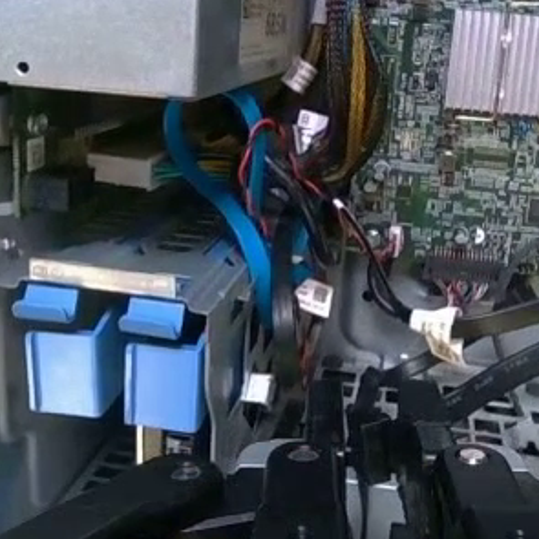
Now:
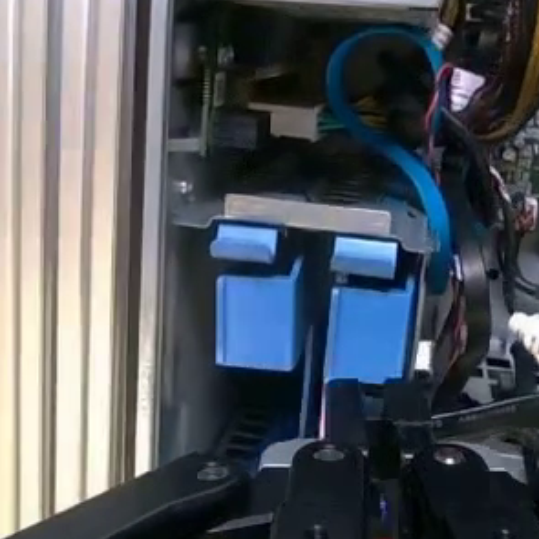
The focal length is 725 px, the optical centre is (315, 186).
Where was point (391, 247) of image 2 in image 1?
[179, 308]
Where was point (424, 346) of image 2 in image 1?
[259, 379]
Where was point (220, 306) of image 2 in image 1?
[30, 359]
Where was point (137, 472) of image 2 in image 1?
out of view
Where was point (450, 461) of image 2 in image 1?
on the gripper
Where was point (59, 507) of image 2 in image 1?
out of view
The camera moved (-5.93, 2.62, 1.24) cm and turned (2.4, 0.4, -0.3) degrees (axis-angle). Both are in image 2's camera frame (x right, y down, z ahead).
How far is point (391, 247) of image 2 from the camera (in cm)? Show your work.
In image 1: (179, 308)
Lens distortion: small
Corrected for the turn = (179, 308) rotated by (-2.4, -0.4, 0.3) degrees = (172, 339)
Parallax in x = 172 - 391 = -219 px
Pixels from centre = 172 - 315 = -143 px
Depth = (focal length × move right - pixels from centre × move ahead) / parallax = (725 × (-5.93) - (-143) × 1.24) / (-219) = (-4299.25 - (-177.32)) / (-219) = -4121.93 / (-219) = 18.8 cm
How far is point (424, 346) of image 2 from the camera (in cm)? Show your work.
In image 1: (259, 379)
Lens distortion: small
Corrected for the turn = (259, 379) rotated by (-2.4, -0.4, 0.3) degrees = (252, 412)
Parallax in x = 252 - 424 = -172 px
Pixels from centre = 252 - 315 = -63 px
Depth = (focal length × move right - pixels from centre × move ahead) / parallax = (725 × (-5.93) - (-63) × 1.24) / (-172) = (-4299.25 - (-78.12)) / (-172) = -4221.13 / (-172) = 24.5 cm
